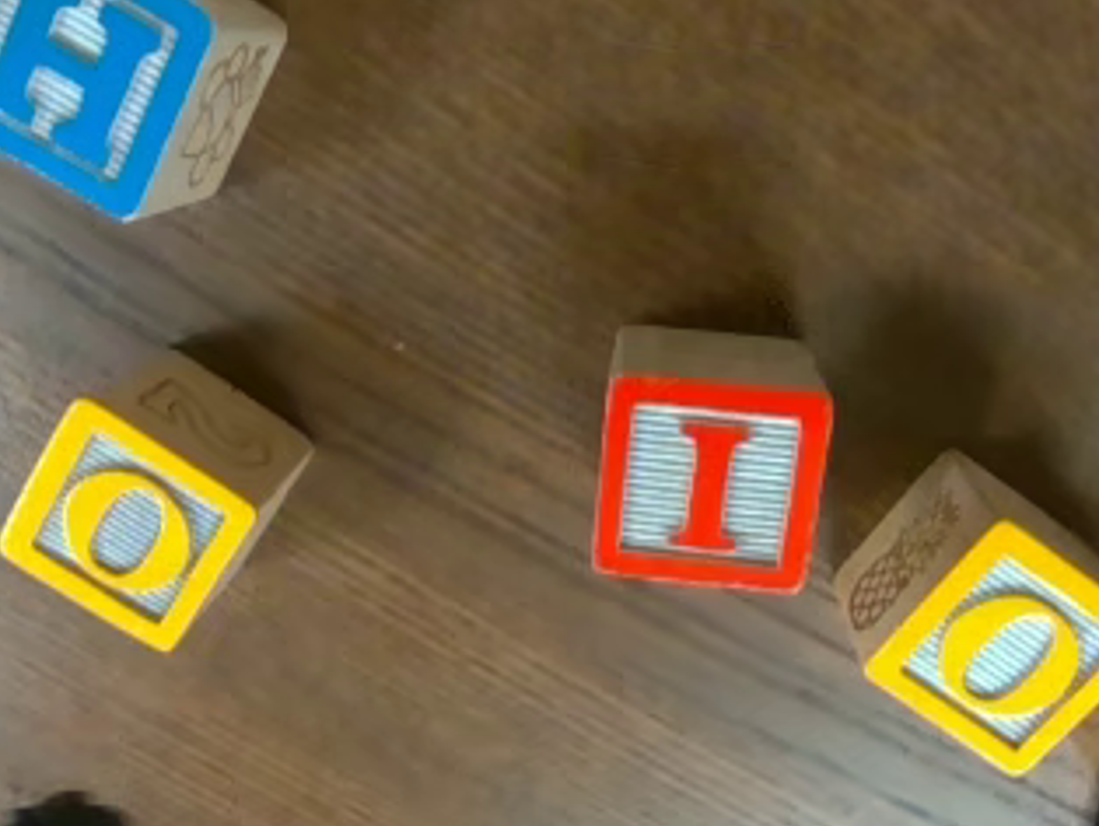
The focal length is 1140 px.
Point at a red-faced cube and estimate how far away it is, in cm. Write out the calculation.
Location: (719, 400)
Edge pixels: (603, 448), (819, 470)
Size in the image = sqrt((819 - 603)^2 + (470 - 448)^2) = 217 px
Physical size: about 2.9 cm
Depth = focal length * physical size / size in the image = 1140 * 2.9 / 217 = 15.2 cm
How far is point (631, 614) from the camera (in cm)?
19.6
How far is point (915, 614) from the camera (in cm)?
15.9
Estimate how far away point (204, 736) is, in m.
0.212
